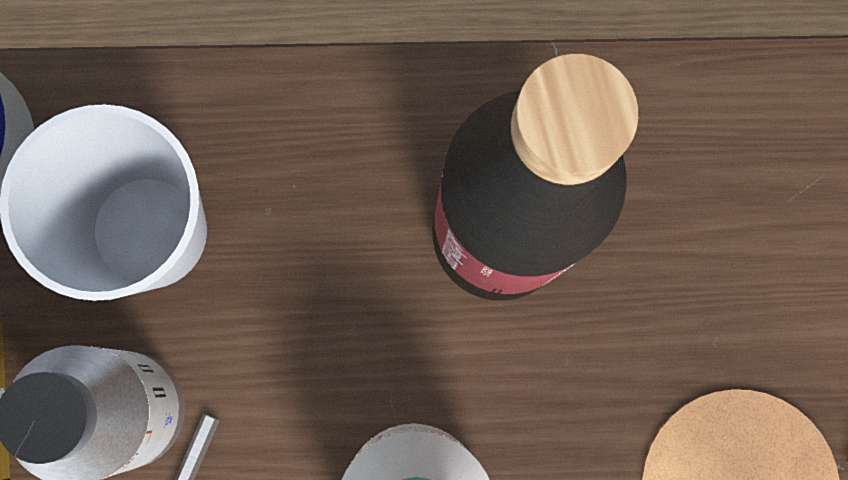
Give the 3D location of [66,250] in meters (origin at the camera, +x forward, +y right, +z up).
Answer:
(0.472, -0.145, -0.004)

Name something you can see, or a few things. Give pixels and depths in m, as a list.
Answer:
- bottle [535,178]: 0.309 m

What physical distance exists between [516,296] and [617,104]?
21.6cm

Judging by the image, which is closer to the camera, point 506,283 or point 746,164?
point 506,283

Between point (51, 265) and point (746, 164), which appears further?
point (746, 164)

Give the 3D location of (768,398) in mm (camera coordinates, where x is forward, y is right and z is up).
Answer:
(506, 150, -69)

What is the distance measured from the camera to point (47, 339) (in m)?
0.507

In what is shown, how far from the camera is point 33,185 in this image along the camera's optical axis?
447 millimetres

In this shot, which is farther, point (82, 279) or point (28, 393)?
point (82, 279)

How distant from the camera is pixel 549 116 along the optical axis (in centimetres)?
28.7

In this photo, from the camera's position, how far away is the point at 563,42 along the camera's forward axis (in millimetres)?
528

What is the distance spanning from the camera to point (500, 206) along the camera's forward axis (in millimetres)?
348

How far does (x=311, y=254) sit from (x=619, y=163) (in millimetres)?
186

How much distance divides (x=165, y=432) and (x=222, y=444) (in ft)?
0.129

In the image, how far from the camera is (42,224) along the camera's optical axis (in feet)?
1.499

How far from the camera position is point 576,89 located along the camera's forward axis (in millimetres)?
288

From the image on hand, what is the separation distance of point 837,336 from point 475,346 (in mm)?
160

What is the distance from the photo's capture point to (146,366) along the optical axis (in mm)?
462
